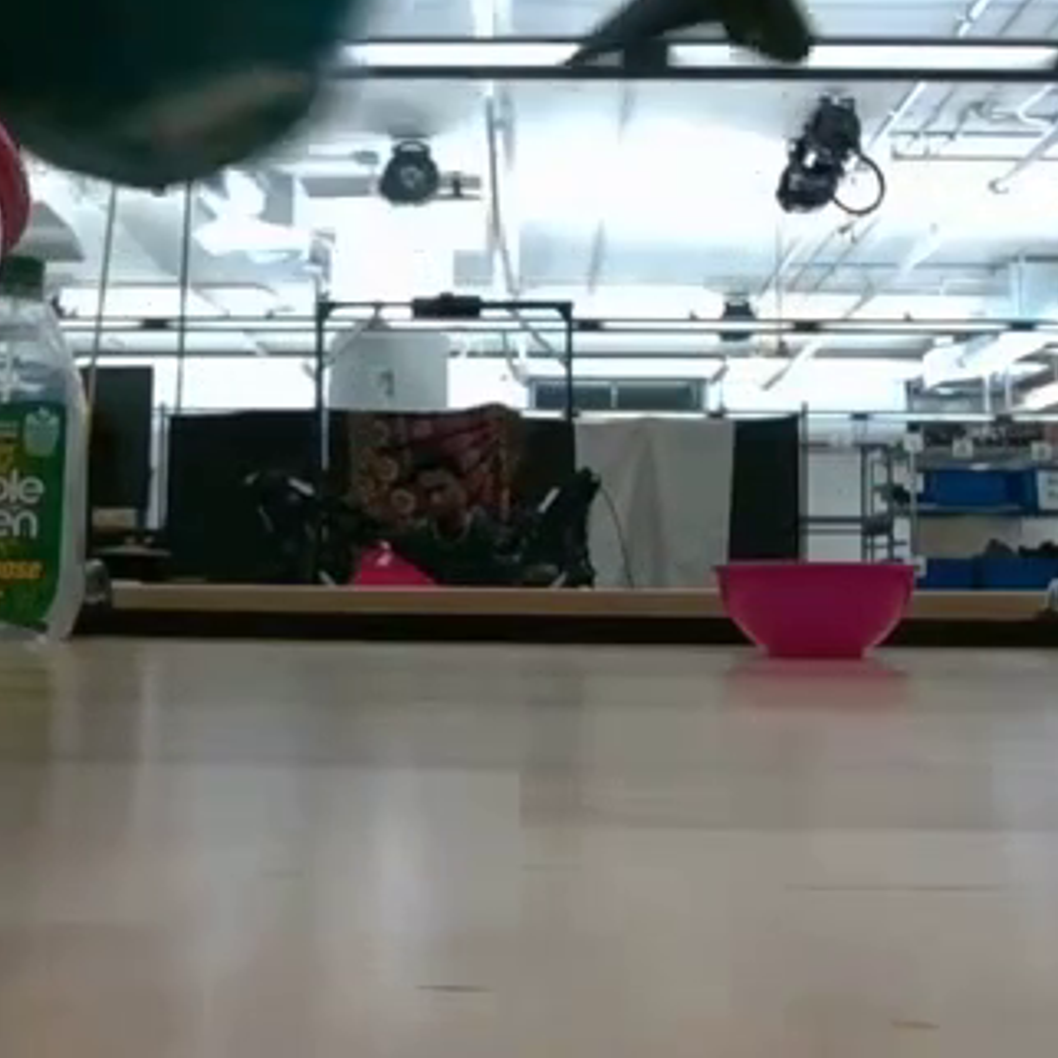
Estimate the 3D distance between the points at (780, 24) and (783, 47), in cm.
1.0
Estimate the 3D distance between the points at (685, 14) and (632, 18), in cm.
2.5
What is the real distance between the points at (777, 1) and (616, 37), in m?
0.07
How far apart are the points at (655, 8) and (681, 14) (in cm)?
1.6
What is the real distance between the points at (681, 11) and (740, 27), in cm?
2.7
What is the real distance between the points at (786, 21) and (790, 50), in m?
0.01
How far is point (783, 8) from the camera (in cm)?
45.0
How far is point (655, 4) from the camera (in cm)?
45.4
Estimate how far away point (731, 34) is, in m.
0.46
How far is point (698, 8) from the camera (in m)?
0.44
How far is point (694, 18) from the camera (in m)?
0.44
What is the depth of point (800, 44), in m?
0.46
